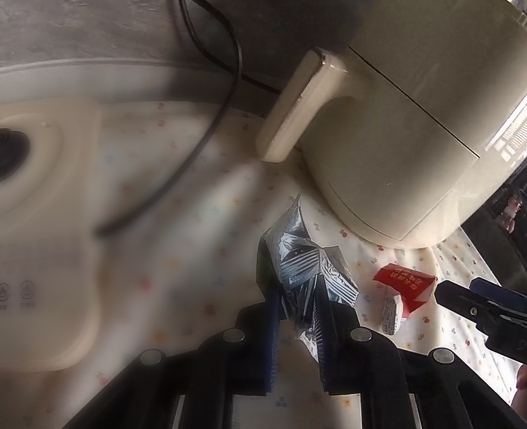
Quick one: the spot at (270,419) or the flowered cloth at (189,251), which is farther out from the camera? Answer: the flowered cloth at (189,251)
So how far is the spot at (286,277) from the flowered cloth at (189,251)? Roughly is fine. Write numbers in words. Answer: ninety-two millimetres
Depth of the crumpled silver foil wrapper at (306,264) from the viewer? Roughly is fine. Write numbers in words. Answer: one hundred twelve millimetres
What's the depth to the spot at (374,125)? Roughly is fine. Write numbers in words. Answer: one hundred ninety-eight millimetres
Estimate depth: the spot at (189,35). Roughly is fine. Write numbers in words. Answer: two hundred thirty-nine millimetres
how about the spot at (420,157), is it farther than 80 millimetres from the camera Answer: yes
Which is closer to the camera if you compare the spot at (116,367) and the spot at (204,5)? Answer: the spot at (116,367)
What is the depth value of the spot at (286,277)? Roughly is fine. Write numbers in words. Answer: one hundred six millimetres
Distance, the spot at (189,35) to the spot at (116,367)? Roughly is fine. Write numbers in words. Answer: two hundred ninety-nine millimetres
